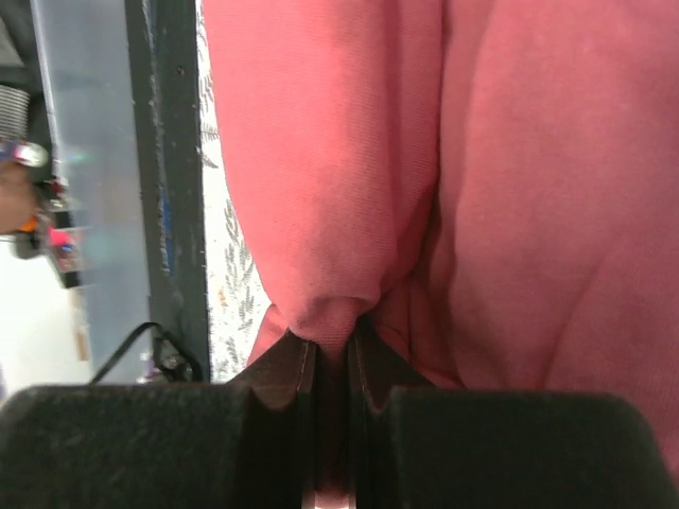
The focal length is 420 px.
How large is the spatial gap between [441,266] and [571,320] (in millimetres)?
38

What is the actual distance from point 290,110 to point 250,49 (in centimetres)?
2.1

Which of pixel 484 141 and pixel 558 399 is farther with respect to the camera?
pixel 484 141

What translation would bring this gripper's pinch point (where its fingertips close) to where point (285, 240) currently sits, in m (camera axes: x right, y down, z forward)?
(-0.012, -0.024, -0.045)

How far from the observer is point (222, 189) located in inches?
9.78

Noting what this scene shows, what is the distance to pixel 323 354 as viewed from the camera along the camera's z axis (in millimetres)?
101

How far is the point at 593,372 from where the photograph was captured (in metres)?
0.091

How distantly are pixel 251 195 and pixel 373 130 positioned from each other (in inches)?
1.45

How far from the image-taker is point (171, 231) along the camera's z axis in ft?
1.084

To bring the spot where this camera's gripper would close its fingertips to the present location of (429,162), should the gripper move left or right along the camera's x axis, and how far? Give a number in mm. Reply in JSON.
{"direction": "right", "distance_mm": 26}

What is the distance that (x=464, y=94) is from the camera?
0.348ft

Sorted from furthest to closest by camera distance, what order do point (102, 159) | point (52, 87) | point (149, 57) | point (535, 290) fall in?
point (52, 87), point (102, 159), point (149, 57), point (535, 290)

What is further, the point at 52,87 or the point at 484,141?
the point at 52,87

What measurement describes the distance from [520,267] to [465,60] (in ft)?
0.177

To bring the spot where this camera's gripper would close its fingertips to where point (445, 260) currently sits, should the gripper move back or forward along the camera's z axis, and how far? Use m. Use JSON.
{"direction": "back", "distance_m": 0.029}

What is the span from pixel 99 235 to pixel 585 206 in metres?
0.580

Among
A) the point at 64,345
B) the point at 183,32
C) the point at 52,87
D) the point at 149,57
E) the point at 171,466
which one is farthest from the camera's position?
the point at 64,345

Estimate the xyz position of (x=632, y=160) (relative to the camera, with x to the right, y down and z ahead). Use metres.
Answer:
(0.060, -0.020, 0.084)

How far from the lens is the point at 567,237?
93 mm

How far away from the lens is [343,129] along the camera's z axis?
0.096 metres

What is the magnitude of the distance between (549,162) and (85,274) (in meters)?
0.747

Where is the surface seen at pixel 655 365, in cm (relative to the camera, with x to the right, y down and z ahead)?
(6.4, 2.2, 8.4)

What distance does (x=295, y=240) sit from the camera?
10.3 centimetres

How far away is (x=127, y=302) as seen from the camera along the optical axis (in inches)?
18.96

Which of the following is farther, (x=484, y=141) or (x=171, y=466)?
(x=484, y=141)

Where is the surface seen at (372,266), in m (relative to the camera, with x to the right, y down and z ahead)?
(0.008, 0.002, 0.104)

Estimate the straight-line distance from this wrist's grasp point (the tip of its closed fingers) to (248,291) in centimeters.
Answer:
11.2
